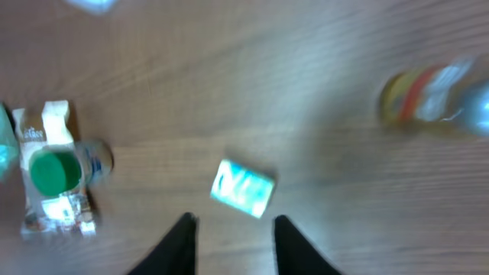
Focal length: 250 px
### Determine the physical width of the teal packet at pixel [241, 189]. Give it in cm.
7 cm.

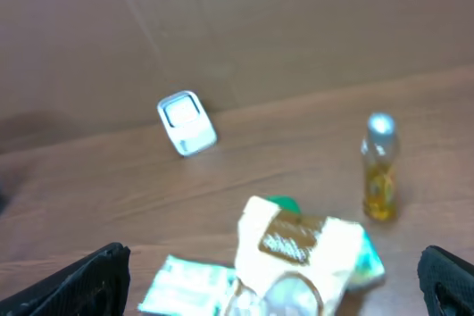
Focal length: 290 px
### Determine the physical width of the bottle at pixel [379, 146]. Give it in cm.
3 cm.

